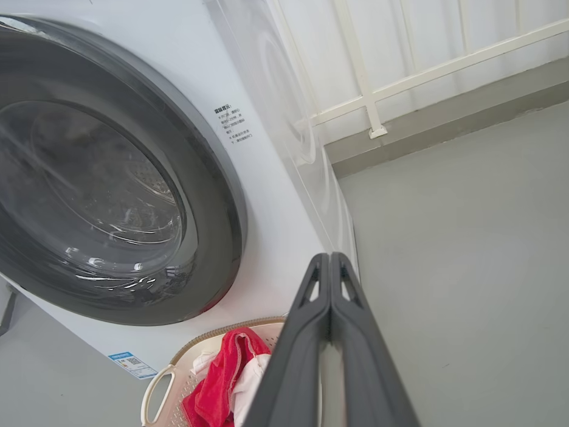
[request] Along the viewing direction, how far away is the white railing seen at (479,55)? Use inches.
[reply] Seen from the camera, the white railing seen at (479,55) lies at a depth of 42.7 inches.
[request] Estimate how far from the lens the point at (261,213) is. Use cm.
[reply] The point at (261,213) appears at a camera distance of 44.9 centimeters.
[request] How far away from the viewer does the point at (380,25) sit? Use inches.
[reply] The distance between the lens and the point at (380,25) is 47.4 inches.
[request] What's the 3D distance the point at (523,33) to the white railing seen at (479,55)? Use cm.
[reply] Going straight from the point at (523,33) to the white railing seen at (479,55) covers 18.7 centimeters.
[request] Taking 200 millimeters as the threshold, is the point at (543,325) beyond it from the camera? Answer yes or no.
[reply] Yes.
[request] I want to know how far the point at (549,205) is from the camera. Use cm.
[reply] The camera is separated from the point at (549,205) by 64.3 centimeters.
